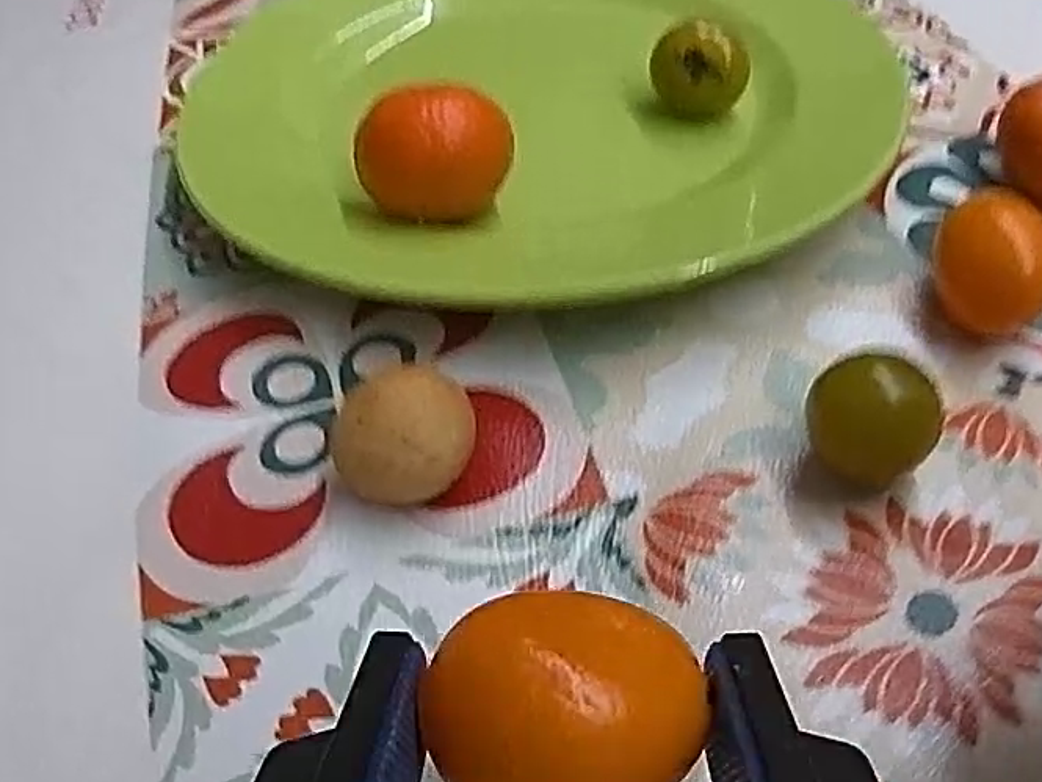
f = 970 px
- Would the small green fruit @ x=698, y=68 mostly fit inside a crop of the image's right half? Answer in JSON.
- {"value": "yes"}
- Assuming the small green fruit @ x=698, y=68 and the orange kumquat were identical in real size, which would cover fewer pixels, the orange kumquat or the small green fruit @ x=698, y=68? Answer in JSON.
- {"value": "the small green fruit"}
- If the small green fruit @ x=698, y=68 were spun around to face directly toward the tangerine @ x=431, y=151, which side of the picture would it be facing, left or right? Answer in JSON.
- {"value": "left"}
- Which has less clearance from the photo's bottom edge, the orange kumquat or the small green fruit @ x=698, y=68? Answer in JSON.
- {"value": "the orange kumquat"}
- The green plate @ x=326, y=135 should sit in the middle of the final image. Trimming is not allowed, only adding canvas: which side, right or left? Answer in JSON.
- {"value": "left"}
